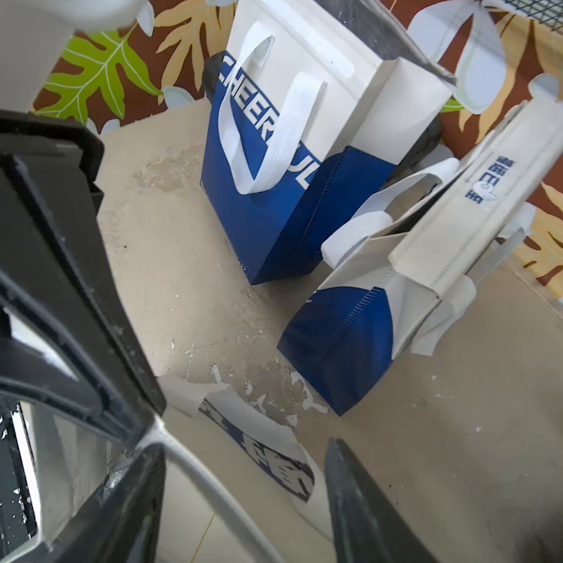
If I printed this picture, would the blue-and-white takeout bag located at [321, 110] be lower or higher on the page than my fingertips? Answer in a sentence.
The blue-and-white takeout bag located at [321, 110] is higher in the picture.
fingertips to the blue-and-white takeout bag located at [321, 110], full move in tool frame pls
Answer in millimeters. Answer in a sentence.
The move that takes the tool tip to the blue-and-white takeout bag located at [321, 110], in its own frame, is 66mm right, 89mm up and 246mm forward.
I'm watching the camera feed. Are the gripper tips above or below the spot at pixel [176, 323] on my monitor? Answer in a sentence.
In the image, the gripper tips are below the spot at pixel [176, 323].
